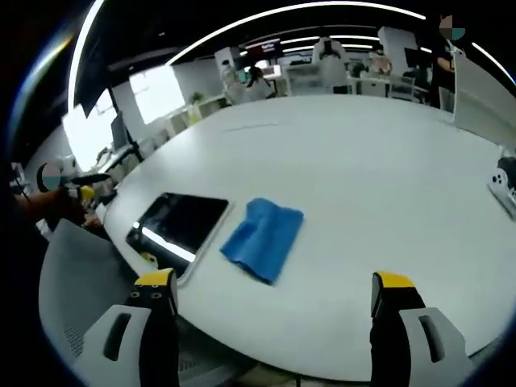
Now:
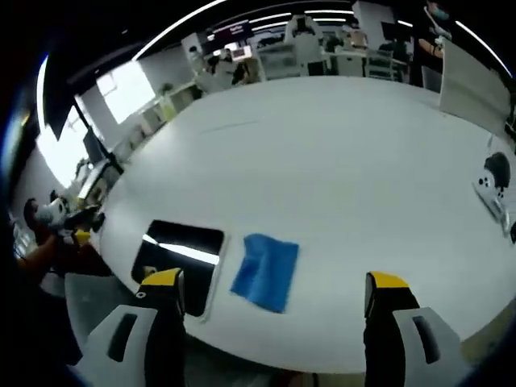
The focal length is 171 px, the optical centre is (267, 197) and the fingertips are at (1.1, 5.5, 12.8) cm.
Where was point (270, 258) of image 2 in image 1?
[270, 222]
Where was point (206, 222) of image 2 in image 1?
[214, 194]
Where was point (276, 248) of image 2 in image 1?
[279, 215]
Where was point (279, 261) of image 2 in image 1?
[280, 227]
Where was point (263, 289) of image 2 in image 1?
[256, 252]
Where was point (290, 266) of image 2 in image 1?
[291, 233]
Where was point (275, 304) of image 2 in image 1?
[267, 271]
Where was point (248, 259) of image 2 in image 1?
[246, 222]
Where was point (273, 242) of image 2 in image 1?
[276, 208]
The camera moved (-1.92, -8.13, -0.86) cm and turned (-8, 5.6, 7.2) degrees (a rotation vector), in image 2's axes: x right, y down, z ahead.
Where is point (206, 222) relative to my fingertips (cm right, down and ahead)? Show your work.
Match in image 1: (214, 194)
Lens distortion: small
With the camera's turn undone = (214, 194) rotated by (8, -5.6, -7.2) degrees = (193, 178)
Disparity in y = 178 − 222 = -44 px
Pixels from centre = 178 − 197 = -19 px
Depth = (focal length × move down − pixels from centre × move ahead) ÷ disparity = (171 × (-8.13) − (-19) × (-0.86)) ÷ (-44) = (-1390.23 − 16.34) ÷ (-44) = -1406.57 ÷ (-44) = 32.0 cm
Right of the camera ≈ -12.0 cm
Down from the camera ≈ 4.9 cm
Offset = (right, down, depth) − fingertips = (-12.0, 4.9, 32.0) − (1.1, 5.5, 12.8) = (-13.1, -0.6, 19.2) cm
Would closing now pinch that exact spot? no
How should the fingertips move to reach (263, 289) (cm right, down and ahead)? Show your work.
Match in image 1: (256, 252)
Lens distortion: too large to triangulate
Estimated depth ≈ 19.1 cm
Right of the camera ≈ -0.5 cm
Down from the camera ≈ 11.6 cm
Offset = (right, down, depth) − fingertips = (-0.5, 11.6, 19.1) − (1.1, 5.5, 12.8) = (-1.6, 6.1, 6.3) cm
Would closing now pinch that exact spot? no
